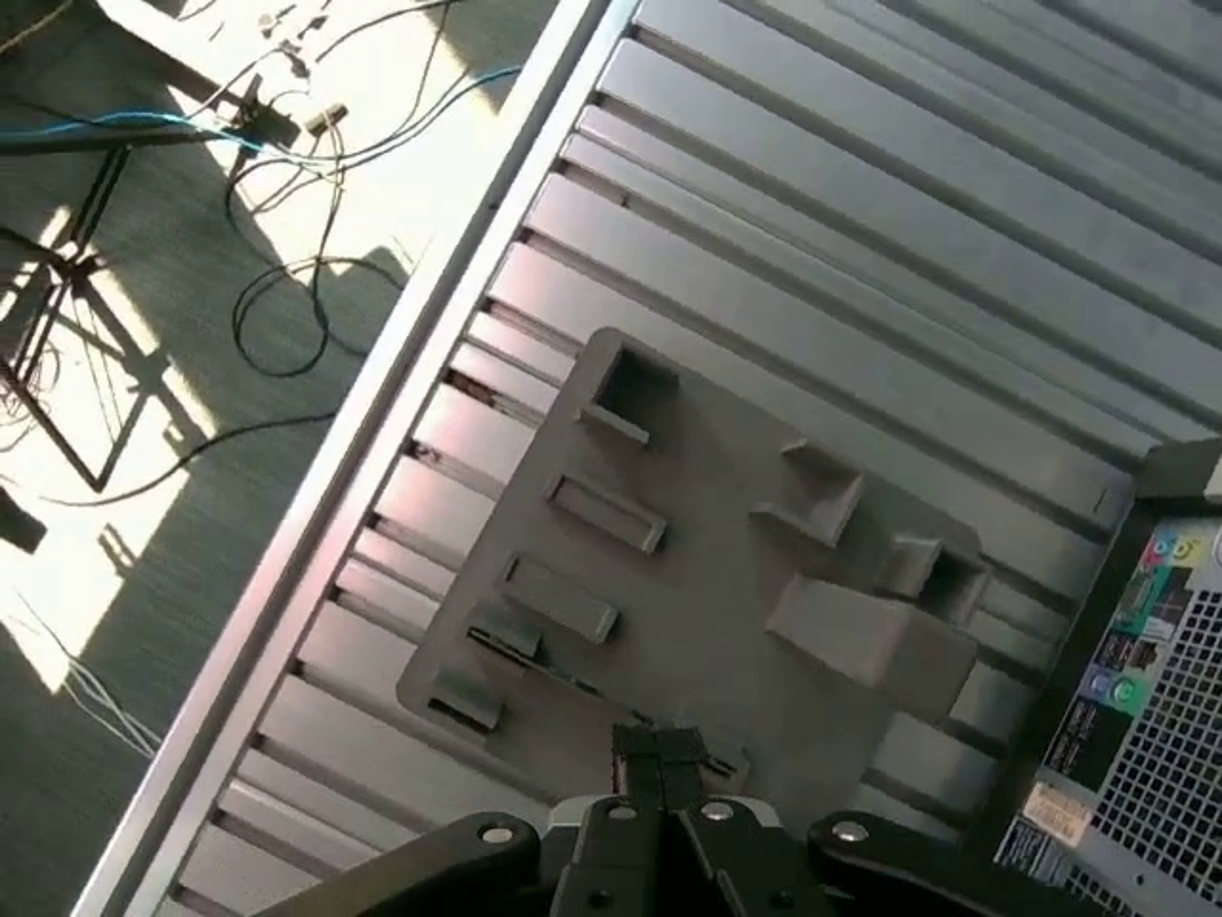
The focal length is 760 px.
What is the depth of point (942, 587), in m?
0.346
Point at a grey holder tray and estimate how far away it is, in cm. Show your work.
Location: (680, 562)
Edges: (494, 509), (885, 726)
Apparent size = sqrt((885 - 494)^2 + (726 - 509)^2) = 447 px
Physical size ≈ 21.6 cm
Depth = focal length * physical size / apparent size = 760 * 21.6 / 447 = 36.7 cm
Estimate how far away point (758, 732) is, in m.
0.362
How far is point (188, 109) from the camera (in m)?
1.175
